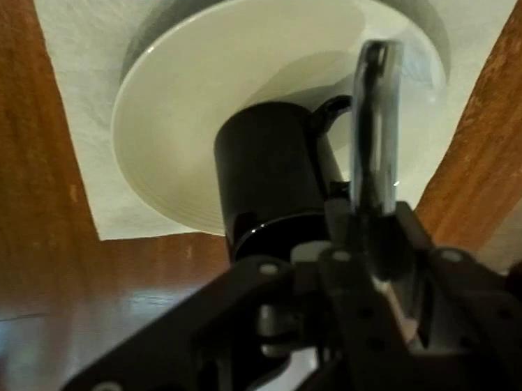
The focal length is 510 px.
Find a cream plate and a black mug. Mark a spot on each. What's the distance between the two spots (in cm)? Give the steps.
Cream plate: pixel (266, 47), depth ≈ 30.2 cm
Black mug: pixel (276, 163), depth ≈ 30.6 cm
Difference across the image ≈ 6.9 cm
Depth difference = 30.6 - 30.2 = 0.4 cm
Total distance = √(difference across the image² + depth difference²) = √(6.9² + 0.4²) = 6.9 cm
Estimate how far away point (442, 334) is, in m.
0.112
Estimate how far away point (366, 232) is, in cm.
15.9
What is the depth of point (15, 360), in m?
0.591
